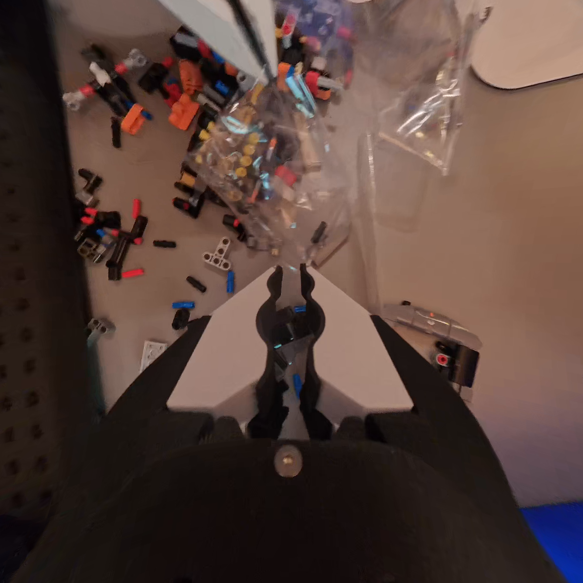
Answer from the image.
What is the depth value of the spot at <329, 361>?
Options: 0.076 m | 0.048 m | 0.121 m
0.076 m
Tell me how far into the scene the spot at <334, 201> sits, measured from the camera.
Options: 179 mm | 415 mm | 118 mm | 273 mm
179 mm
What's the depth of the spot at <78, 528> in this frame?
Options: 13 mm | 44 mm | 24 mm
44 mm
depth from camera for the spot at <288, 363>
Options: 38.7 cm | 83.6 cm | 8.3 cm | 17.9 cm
17.9 cm
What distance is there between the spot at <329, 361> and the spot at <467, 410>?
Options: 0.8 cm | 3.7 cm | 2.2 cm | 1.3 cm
3.7 cm
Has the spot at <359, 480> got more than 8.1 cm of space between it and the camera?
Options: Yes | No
No
